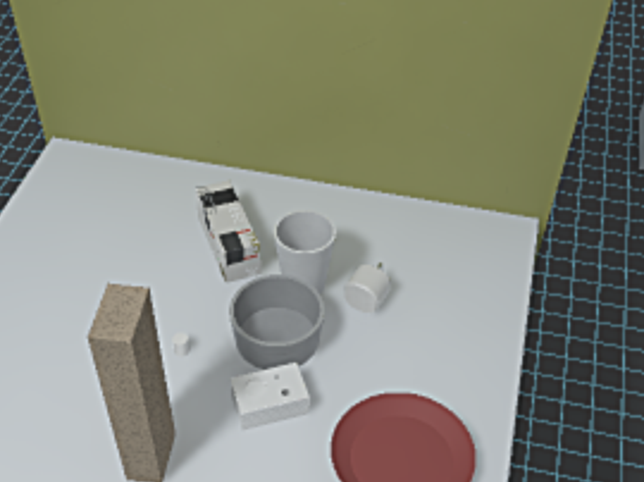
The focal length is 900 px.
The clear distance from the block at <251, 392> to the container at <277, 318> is 11 mm.
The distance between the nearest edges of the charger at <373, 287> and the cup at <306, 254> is 25 mm.
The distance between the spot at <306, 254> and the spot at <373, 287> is 85 mm.
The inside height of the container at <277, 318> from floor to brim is 45 mm.
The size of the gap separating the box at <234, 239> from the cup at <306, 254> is 23 mm.
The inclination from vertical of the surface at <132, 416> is 0 deg.
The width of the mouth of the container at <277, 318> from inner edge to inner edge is 91 mm.
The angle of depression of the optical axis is 44 deg.
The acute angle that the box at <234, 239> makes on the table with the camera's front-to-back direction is 22 deg.
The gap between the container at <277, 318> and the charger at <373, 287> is 40 mm.
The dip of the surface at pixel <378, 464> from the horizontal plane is 0 deg.
